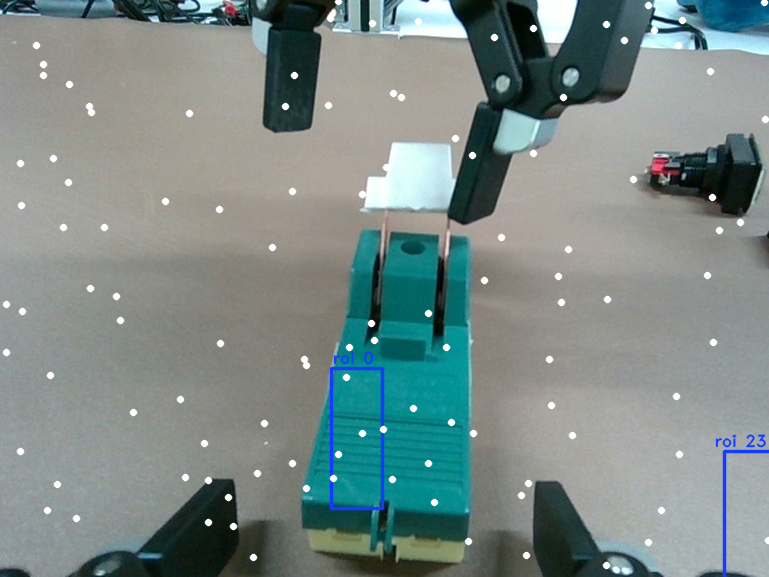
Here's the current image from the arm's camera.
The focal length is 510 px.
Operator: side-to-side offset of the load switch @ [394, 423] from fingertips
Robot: 0.004 m to the right
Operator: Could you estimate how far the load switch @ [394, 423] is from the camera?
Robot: 0.143 m
